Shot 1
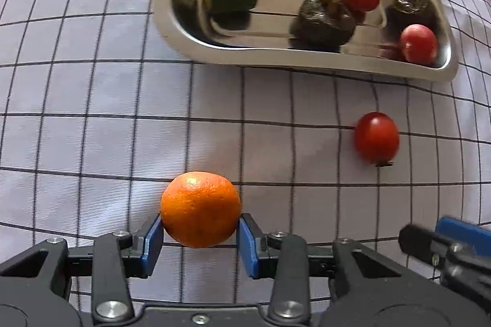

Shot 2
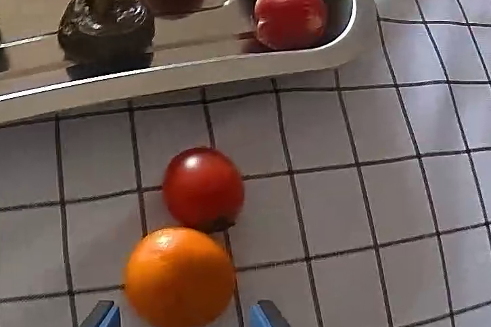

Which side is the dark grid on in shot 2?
Right
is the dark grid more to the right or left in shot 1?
Left
